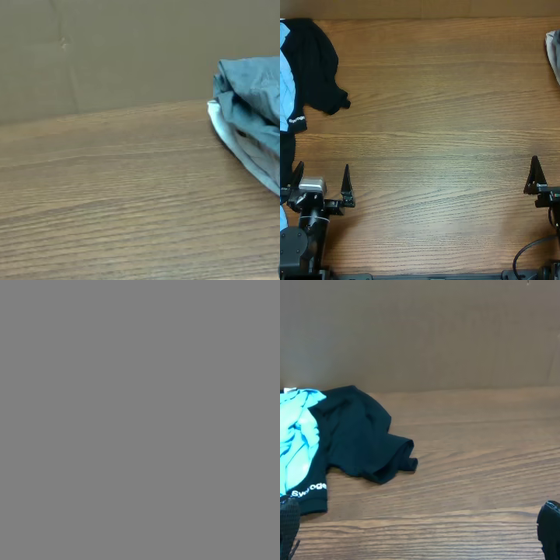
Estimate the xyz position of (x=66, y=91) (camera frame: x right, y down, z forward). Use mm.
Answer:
(-131, -86, 622)

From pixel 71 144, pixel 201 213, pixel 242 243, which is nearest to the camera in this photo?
pixel 242 243

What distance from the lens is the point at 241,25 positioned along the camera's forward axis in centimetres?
57.1

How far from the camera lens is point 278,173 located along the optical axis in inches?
15.01

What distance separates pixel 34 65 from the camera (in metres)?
0.59

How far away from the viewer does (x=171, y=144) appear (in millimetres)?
510

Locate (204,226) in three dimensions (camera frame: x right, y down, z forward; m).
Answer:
(0.063, 0.085, 0.364)

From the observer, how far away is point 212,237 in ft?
1.15

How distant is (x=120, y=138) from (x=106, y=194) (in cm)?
13.2

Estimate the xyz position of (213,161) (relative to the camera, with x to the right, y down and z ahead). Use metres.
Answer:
(0.092, 0.026, 0.462)

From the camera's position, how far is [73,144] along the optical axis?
1.787ft

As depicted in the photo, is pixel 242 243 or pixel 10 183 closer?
pixel 242 243

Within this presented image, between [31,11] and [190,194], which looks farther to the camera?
[31,11]

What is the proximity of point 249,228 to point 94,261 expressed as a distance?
0.495ft

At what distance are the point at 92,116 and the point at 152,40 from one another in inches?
6.60

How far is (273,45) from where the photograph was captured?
59.0 centimetres

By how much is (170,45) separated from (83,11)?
15.1cm

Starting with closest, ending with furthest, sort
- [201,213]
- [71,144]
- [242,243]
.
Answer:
1. [242,243]
2. [201,213]
3. [71,144]

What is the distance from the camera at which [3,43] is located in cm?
57.2

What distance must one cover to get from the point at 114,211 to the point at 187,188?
8.8 cm

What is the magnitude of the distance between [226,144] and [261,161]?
6.8 cm

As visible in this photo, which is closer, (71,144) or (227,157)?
(227,157)

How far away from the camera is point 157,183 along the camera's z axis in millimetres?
434
